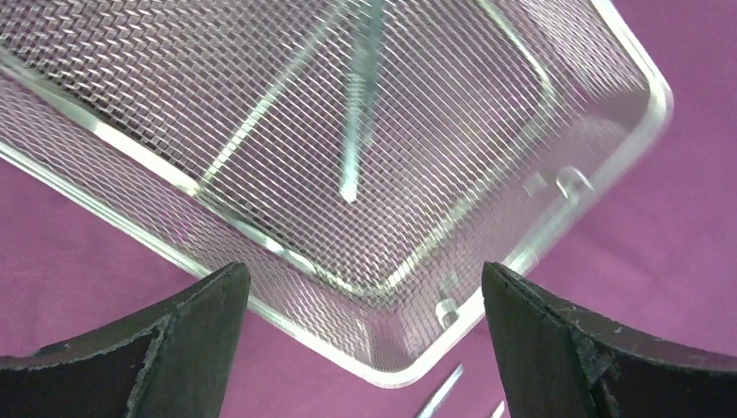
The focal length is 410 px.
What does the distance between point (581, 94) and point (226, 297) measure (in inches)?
10.96

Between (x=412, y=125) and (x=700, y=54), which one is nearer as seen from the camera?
(x=412, y=125)

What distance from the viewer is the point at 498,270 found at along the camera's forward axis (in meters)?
0.13

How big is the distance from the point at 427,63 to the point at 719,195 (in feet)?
0.96

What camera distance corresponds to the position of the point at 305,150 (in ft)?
0.91

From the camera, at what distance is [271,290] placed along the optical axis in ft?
0.84

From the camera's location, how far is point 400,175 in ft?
0.97

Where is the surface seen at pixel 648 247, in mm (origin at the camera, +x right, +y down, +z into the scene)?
(248, 34, 360)

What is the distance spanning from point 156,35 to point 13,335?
236mm

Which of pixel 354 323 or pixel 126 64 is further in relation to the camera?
pixel 354 323

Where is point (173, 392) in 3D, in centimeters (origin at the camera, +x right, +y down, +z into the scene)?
(-4.4, 4.1, 9.0)

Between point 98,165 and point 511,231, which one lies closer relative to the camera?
point 98,165

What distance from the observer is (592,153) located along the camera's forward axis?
0.26 metres

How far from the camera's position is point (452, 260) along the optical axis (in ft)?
1.01

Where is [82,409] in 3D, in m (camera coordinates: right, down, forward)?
(-0.044, 0.031, 0.061)

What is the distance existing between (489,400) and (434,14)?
1.117ft

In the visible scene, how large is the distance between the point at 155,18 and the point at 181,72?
0.105 feet

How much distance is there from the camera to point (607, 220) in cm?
34.2

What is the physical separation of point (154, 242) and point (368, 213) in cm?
14.4

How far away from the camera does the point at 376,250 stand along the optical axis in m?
0.31

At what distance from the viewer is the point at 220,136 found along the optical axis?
266 mm
